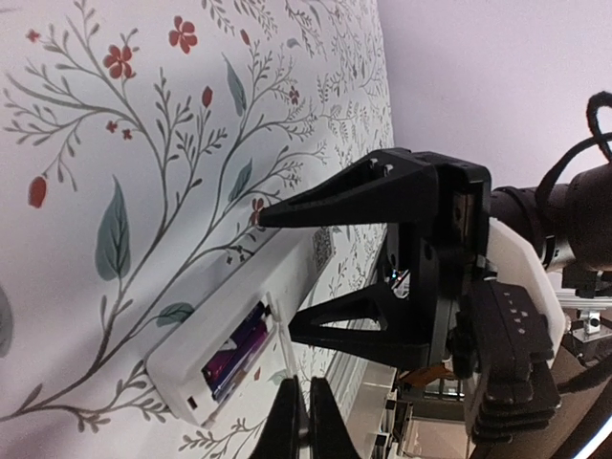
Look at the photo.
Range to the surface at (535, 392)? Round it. Estimated at 6 centimeters.
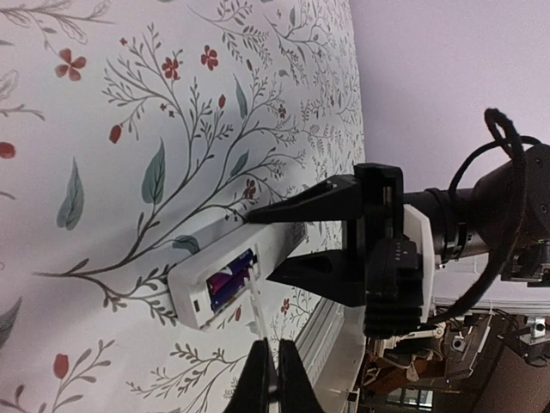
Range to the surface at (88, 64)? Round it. Estimated at 9 centimeters.
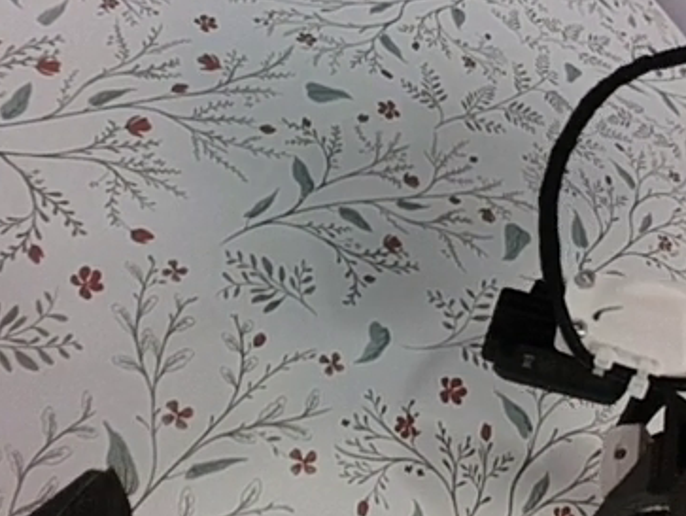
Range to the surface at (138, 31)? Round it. Estimated at 40 centimeters.
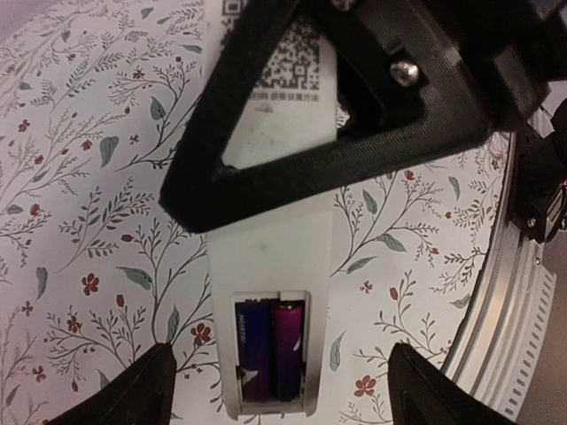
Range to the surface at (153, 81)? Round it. Estimated at 28 centimeters.
